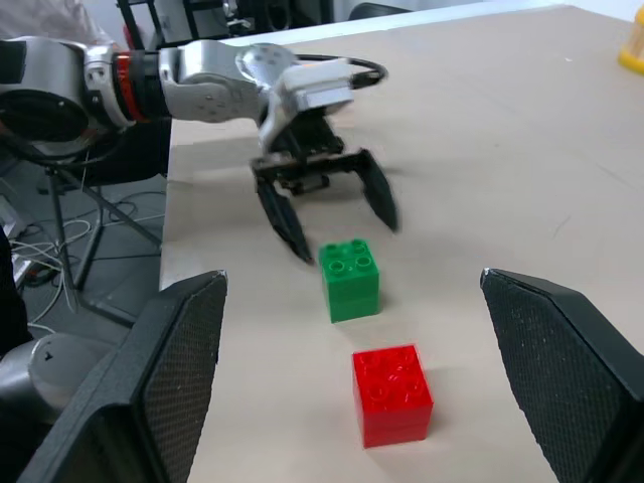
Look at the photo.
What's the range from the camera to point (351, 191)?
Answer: approximately 34.2 centimeters
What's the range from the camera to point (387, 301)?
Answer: approximately 24.7 centimeters
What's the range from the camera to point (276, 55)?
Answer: approximately 31.1 centimeters
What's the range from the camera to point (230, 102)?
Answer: approximately 30.8 centimeters
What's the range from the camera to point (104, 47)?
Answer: approximately 29.8 centimeters
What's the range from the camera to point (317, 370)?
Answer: approximately 21.4 centimeters
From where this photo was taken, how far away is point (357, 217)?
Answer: approximately 31.3 centimeters
